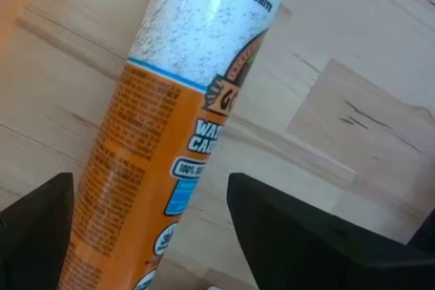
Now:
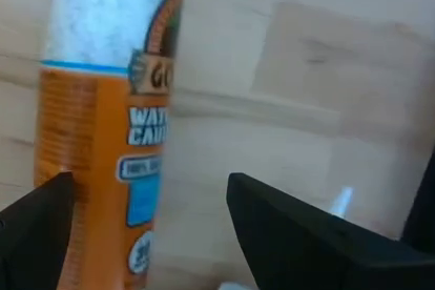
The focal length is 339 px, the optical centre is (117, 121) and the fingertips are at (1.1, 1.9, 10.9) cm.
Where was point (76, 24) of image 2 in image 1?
[176, 39]
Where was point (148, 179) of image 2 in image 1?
[191, 180]
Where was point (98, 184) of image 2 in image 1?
[152, 173]
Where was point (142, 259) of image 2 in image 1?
[164, 244]
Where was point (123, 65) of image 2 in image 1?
[204, 84]
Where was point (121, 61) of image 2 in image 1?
[204, 80]
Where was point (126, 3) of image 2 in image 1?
[223, 35]
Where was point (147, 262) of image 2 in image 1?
[165, 249]
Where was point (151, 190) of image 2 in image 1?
[190, 190]
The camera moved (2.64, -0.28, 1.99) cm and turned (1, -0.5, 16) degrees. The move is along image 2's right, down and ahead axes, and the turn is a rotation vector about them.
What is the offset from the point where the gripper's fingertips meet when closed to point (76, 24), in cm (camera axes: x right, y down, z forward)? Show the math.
Match in image 1: (176, 39)
Lens distortion: small
Without the rotation = (176, 39) rotated by (-1, 0.5, -16) degrees = (155, 32)
Shift in x = 155 - 76 = 79 px
Pixels from centre = 155 - 117 = 38 px
Depth = (focal length * move right - pixels from centre * move ahead) / shift = (339 * 2.64 - 38 * 1.99) / 79 = (894.96 - 75.62) / 79 = 819.34 / 79 = 10.4 cm
Right of the camera = (x - centre x) * depth / focal length = (76 - 117) * 10.4 / 339 = -1.3 cm
Down from the camera = (y - centre y) * depth / focal length = (24 - 121) * 10.4 / 339 = -3.0 cm
From the fingertips = (right, down, depth) - fingertips = (-1.3, -3.0, 10.4) - (1.1, 1.9, 10.9) = (-2.4, -4.9, -0.5) cm
Is that point where the fingertips would close? no
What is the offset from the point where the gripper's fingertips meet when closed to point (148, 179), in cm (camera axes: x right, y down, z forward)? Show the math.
Match in image 1: (191, 180)
Lens distortion: small
Without the rotation = (191, 180) rotated by (-1, 0.5, -16) degrees = (209, 163)
Shift in x = 209 - 148 = 61 px
Pixels from centre = 209 - 117 = 92 px
Depth = (focal length * move right - pixels from centre * move ahead) / shift = (339 * 2.64 - 92 * 1.99) / 61 = (894.96 - 183.08) / 61 = 711.88 / 61 = 11.7 cm
Right of the camera = (x - centre x) * depth / focal length = (148 - 117) * 11.7 / 339 = 1.1 cm
Down from the camera = (y - centre y) * depth / focal length = (179 - 121) * 11.7 / 339 = 2.0 cm
From the fingertips = (right, down, depth) - fingertips = (1.1, 2.0, 11.7) - (1.1, 1.9, 10.9) = (0.0, 0.1, 0.8) cm
Is that point where the fingertips would close? maybe
